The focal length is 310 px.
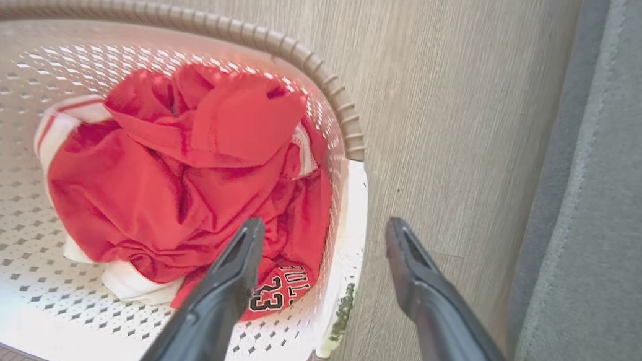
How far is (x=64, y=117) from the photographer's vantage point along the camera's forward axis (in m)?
0.231

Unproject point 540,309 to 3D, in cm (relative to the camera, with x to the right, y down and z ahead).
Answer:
(14.3, 8.4, 19.7)

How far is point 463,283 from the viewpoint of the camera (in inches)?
12.86

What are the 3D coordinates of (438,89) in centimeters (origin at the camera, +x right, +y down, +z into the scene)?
(12.0, -9.3, 30.9)

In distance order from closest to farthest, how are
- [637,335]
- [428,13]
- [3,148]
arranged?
[637,335]
[3,148]
[428,13]

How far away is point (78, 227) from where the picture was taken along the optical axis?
23.0 cm

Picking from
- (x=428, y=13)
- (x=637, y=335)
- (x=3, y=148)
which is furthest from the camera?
(x=428, y=13)

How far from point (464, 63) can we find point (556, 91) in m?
0.095

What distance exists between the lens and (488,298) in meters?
0.325

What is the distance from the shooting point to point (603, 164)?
0.172m

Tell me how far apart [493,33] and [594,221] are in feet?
0.712

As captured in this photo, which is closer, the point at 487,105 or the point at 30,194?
the point at 30,194

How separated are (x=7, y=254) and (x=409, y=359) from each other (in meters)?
0.389

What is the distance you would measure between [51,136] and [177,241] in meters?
0.131

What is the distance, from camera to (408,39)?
0.307m

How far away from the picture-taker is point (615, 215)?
0.158 metres

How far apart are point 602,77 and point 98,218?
361mm

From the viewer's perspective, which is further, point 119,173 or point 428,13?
point 428,13

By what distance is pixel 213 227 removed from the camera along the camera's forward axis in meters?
0.223

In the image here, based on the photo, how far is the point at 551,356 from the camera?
0.180 m

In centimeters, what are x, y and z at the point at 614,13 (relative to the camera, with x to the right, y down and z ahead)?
(18.1, -10.3, 17.9)

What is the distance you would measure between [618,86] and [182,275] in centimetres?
31.7

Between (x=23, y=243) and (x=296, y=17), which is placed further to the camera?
(x=296, y=17)
